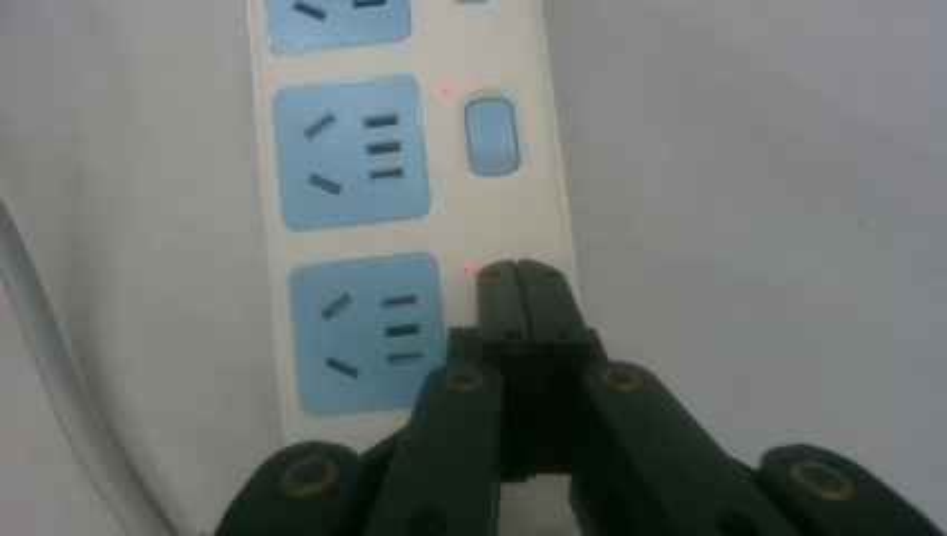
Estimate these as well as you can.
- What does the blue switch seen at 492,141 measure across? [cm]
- About 1.1 centimeters.
